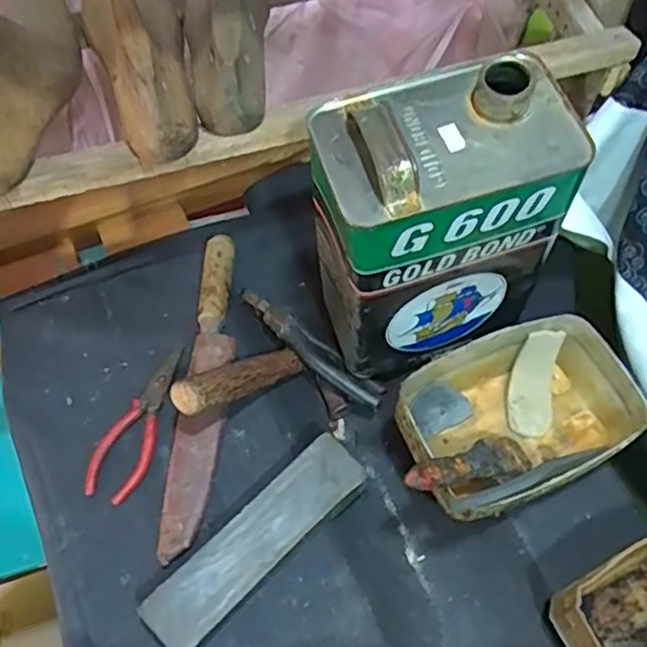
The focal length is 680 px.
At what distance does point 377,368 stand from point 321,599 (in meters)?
0.20

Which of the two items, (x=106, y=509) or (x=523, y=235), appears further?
(x=106, y=509)

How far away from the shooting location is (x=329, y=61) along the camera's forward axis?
43.05 inches

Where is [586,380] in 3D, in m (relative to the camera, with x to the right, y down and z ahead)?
(0.228, 0.050, 0.587)

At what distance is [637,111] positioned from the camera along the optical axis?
0.60 m

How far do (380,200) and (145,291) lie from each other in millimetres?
320

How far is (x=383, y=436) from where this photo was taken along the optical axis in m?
0.62

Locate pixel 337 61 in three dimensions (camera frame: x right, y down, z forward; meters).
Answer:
(0.023, -0.422, 1.095)

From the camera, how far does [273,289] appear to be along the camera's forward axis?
70.0 cm

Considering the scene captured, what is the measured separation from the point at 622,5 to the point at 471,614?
0.54 meters

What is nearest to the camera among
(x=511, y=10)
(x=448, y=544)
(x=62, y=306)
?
(x=448, y=544)

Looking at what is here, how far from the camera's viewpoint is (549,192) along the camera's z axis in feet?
1.42

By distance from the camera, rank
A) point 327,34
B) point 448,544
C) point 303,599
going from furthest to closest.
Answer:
point 327,34 → point 448,544 → point 303,599

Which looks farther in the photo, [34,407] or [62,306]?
[62,306]

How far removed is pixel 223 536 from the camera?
506 mm

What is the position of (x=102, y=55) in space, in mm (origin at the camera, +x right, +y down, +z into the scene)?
(-177, -215, 543)

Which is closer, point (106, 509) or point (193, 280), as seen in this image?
point (106, 509)

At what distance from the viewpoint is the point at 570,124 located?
43.4 centimetres

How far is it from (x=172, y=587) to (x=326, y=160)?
0.32 metres

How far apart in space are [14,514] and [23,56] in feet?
1.75

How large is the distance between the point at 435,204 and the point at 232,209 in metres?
0.38

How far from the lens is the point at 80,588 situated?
0.52 m

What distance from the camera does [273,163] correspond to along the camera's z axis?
0.73 meters
